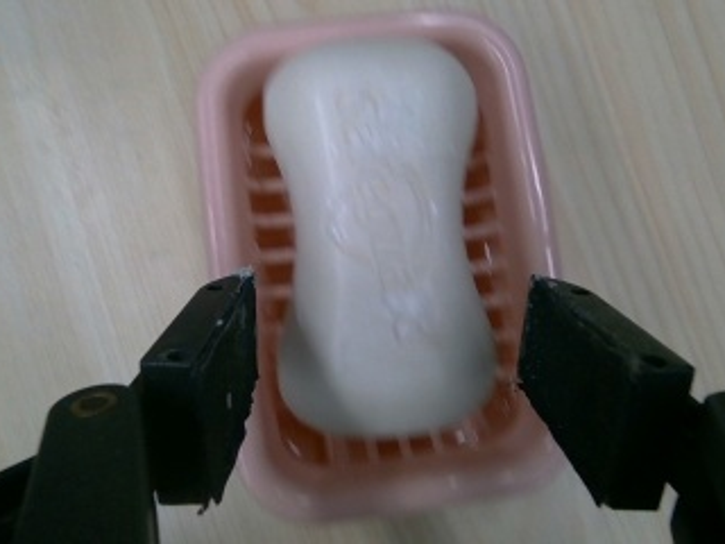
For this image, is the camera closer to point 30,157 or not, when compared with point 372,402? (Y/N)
N
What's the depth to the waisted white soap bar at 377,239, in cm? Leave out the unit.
10.9
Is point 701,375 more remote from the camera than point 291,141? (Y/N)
Y
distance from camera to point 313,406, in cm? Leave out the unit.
11.1
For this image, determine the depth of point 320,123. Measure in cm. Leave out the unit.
10.9
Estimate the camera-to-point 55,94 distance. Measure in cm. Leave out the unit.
14.7
